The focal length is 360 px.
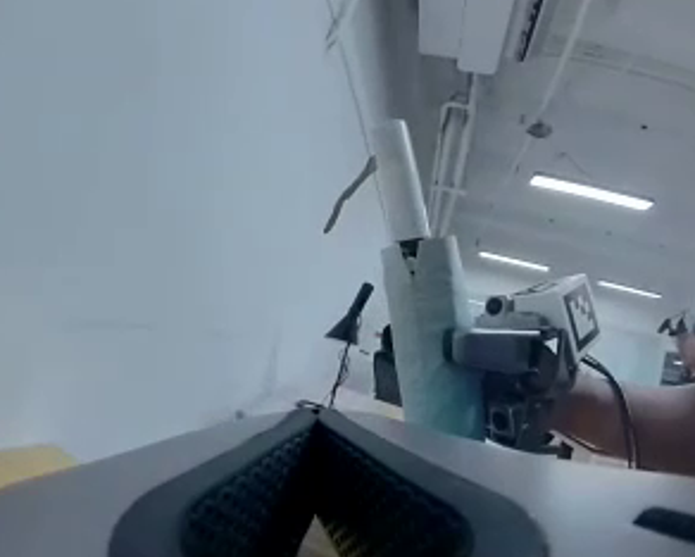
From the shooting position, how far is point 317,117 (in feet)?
4.058

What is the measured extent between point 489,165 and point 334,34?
394.5cm

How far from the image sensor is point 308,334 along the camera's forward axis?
1851 millimetres

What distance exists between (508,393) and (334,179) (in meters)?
1.445

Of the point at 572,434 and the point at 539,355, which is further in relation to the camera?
the point at 572,434

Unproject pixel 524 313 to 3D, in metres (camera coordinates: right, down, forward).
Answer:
(0.167, 0.035, 0.329)

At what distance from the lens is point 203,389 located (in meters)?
0.982

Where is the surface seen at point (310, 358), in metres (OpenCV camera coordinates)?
(-0.201, 0.448, 1.998)

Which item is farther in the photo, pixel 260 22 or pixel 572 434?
pixel 260 22

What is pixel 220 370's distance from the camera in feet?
3.450

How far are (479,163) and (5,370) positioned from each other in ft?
16.418

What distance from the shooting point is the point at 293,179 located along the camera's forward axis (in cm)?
119.0

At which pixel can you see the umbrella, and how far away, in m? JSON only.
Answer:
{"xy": [431, 334], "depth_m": 0.263}

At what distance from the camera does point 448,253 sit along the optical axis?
0.871 ft

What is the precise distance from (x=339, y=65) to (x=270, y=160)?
625mm

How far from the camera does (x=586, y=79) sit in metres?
2.559

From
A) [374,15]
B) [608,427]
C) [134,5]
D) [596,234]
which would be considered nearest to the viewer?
[608,427]

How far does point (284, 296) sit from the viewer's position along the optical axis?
1.398 meters
